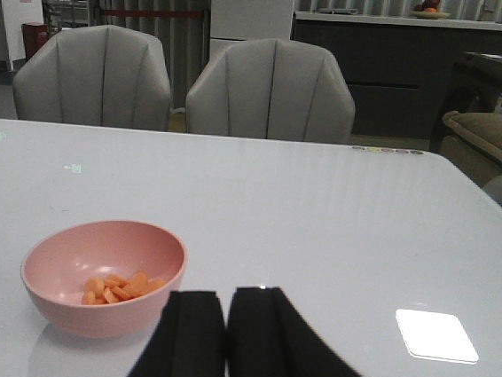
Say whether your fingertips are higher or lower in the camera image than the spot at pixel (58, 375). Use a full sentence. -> The fingertips are higher in the camera image.
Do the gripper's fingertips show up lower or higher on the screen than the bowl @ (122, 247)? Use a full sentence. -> The gripper's fingertips are lower in the photo.
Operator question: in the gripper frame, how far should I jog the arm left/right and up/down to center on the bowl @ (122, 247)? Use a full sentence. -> The sideways and vertical offset from the gripper's axis to the bowl @ (122, 247) is 9.6 cm to the left and 12.0 cm down.
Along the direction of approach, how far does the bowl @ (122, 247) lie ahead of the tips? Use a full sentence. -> Along the gripper's pointing direction, the bowl @ (122, 247) lies ahead of the fingertips by 28.4 cm.
